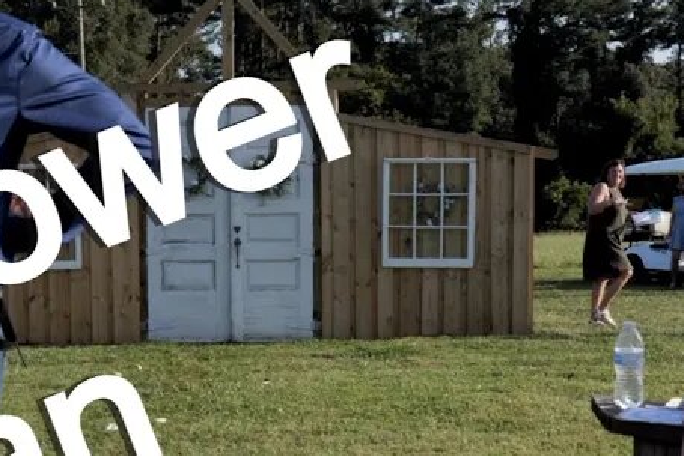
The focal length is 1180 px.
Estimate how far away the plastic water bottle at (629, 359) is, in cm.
355.9
